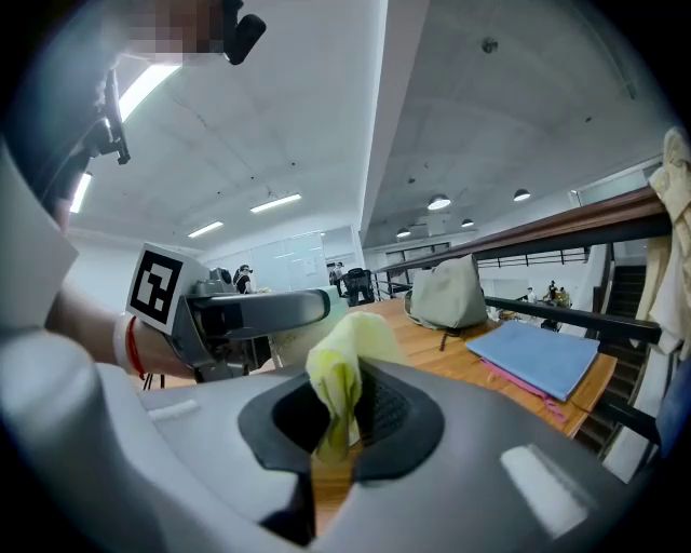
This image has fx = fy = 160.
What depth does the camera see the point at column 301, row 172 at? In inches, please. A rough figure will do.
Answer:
132in or so.
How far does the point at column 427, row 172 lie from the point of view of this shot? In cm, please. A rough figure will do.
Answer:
The camera is 341cm from the point at column 427, row 172.
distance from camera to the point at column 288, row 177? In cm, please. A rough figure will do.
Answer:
The point at column 288, row 177 sits about 344cm away.
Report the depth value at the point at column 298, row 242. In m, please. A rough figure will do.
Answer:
It's 4.18m away.
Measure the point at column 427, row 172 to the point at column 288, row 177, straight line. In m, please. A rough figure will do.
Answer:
Around 3.40m.
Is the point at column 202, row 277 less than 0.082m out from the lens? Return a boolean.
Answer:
false
